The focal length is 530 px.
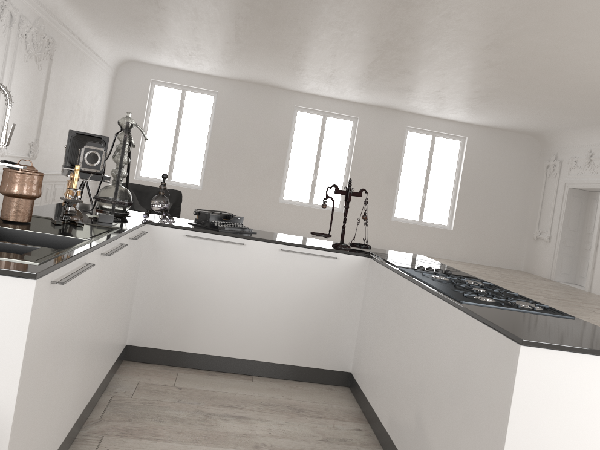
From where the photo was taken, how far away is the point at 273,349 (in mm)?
3532

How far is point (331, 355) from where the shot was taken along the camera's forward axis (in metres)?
3.58

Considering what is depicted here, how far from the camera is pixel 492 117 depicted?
43.6 ft

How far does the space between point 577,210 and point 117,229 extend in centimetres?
1364

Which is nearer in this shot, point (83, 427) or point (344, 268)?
point (83, 427)

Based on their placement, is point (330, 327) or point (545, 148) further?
point (545, 148)

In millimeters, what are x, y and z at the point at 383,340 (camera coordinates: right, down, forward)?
(466, 638, 3032)

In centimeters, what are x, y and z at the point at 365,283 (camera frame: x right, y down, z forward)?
(43, 38, 357)

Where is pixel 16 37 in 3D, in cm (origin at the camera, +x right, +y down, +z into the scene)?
(-411, -270, 756)

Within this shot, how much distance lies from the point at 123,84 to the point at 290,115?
4.38m

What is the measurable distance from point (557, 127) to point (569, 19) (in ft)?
24.6

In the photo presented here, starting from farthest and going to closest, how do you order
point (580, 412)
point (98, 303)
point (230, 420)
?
point (230, 420) → point (98, 303) → point (580, 412)

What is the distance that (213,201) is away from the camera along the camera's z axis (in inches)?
553

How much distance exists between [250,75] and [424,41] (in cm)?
581

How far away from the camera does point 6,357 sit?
1.52 meters

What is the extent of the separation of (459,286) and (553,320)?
537mm

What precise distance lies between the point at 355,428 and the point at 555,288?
10.5 meters

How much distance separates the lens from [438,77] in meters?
10.2

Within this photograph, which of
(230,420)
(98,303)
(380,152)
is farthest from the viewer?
(380,152)

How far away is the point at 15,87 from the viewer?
7862mm

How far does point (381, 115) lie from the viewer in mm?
14402

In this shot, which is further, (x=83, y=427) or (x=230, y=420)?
(x=230, y=420)

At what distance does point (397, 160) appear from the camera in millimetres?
14557
